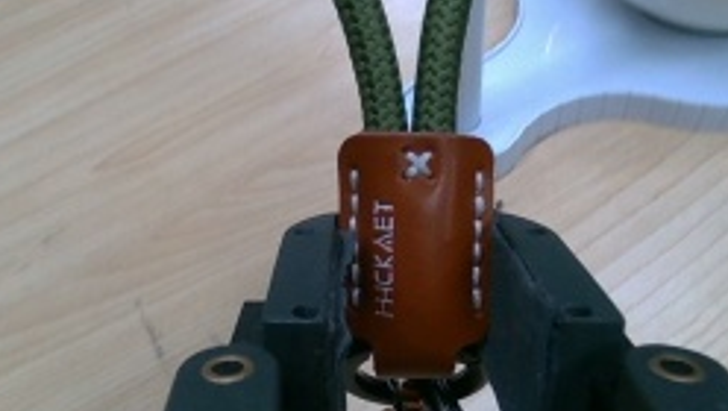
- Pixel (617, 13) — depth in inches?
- 12.3 inches
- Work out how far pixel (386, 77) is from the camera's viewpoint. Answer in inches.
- 3.6 inches
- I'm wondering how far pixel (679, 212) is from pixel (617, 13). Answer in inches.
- 4.4 inches
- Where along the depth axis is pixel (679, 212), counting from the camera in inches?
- 10.1 inches
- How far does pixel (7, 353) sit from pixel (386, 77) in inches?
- 8.7 inches
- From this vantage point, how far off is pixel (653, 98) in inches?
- 11.0 inches
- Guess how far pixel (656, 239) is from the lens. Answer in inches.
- 9.9 inches
